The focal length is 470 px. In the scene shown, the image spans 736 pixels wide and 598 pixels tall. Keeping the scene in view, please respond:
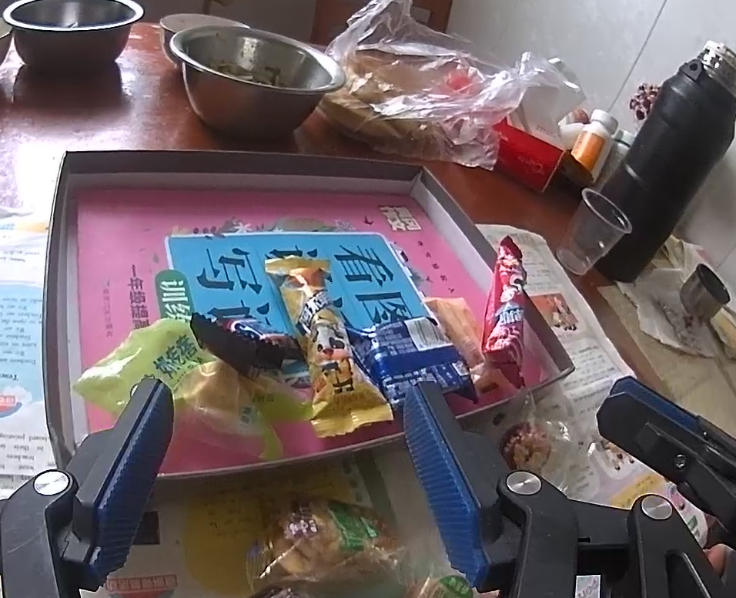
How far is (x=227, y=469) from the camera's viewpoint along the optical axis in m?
0.17

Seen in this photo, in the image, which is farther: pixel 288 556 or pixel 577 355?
pixel 577 355

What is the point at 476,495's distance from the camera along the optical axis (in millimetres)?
80

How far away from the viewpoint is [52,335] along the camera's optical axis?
0.18 m

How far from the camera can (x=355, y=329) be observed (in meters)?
0.28

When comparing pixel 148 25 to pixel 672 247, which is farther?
pixel 672 247

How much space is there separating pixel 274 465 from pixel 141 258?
0.16 meters

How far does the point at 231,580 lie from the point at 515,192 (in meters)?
0.52

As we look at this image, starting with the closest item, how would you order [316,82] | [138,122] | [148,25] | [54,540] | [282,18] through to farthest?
1. [54,540]
2. [138,122]
3. [316,82]
4. [148,25]
5. [282,18]

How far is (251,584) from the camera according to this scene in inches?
6.87

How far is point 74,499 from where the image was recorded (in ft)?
0.22

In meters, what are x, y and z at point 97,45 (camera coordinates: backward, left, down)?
(-0.380, 0.271, -0.261)

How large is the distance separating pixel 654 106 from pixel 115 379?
542mm

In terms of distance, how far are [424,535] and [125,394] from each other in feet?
0.53

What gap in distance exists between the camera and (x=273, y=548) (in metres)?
0.17

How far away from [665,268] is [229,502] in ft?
1.96

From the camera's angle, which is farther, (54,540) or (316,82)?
(316,82)

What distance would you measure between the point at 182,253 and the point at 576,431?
0.30 metres

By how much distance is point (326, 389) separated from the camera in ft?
0.74

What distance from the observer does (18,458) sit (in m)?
0.17

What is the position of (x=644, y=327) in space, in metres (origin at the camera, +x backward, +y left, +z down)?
(-0.466, -0.311, 0.036)

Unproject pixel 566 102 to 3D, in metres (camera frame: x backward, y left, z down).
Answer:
(-0.540, -0.264, -0.243)

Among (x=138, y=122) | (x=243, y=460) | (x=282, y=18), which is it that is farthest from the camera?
(x=282, y=18)
